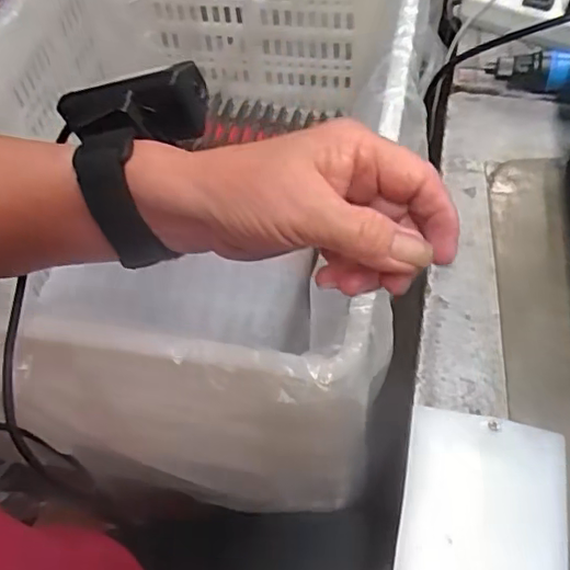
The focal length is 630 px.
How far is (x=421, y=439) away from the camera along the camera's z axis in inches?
15.19

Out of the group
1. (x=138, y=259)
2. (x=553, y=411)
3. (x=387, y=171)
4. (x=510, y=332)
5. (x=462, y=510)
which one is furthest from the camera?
(x=510, y=332)

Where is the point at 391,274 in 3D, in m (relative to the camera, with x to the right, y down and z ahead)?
(0.046, -0.004, 0.271)

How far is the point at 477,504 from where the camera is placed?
1.181 ft

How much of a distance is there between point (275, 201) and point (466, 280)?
0.856ft

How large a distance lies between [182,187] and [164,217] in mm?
18

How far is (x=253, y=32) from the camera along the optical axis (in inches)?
27.74

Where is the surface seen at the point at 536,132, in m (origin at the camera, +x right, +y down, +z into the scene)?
(0.219, -0.132, 0.558)

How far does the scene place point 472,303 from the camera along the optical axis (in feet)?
1.492

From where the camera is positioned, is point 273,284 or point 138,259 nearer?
point 138,259

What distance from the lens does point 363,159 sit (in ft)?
0.872

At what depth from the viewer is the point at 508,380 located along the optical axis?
0.417m

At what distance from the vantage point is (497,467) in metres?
0.373

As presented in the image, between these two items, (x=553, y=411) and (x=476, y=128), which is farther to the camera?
(x=476, y=128)

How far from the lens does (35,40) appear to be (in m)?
0.559

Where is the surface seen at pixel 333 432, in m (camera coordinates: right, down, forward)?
(0.030, 0.090, 0.375)

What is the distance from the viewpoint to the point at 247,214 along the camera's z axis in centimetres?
25.5

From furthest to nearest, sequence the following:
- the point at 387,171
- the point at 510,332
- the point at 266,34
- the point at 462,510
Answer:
the point at 266,34 → the point at 510,332 → the point at 462,510 → the point at 387,171

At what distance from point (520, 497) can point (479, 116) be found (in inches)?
13.66

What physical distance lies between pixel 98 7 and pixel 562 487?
0.598 metres

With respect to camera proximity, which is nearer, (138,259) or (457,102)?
(138,259)

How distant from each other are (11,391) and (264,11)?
502 millimetres

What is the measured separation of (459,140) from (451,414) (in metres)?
0.264
